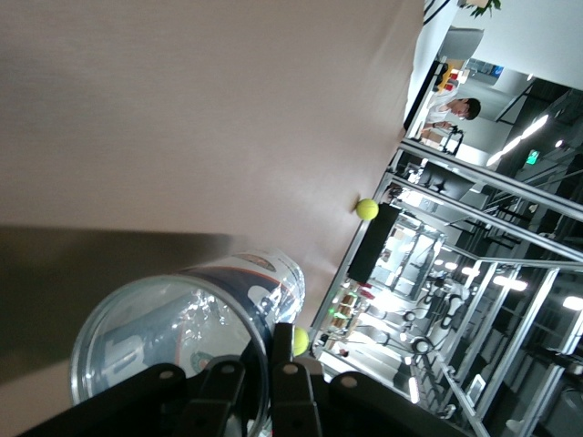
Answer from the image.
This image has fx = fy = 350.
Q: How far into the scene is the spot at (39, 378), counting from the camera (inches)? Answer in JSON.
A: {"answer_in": 7.0}
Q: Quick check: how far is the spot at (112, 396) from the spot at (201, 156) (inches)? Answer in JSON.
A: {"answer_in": 6.0}
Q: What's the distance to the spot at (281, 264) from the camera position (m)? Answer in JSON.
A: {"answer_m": 0.239}
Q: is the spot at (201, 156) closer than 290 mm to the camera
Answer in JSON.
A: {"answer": true}
